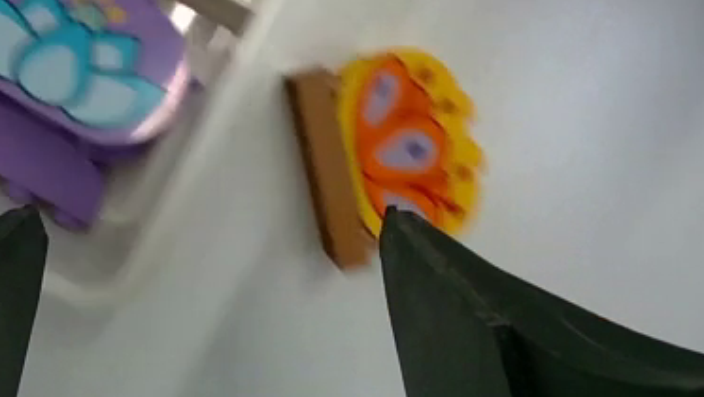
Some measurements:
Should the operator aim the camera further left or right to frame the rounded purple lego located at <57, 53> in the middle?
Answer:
left
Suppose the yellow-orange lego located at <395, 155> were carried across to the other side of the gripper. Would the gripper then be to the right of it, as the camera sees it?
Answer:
yes
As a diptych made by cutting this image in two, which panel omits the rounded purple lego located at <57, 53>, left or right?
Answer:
right
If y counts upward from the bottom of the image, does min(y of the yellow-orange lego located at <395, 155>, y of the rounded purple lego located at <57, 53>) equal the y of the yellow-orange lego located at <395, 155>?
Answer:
yes
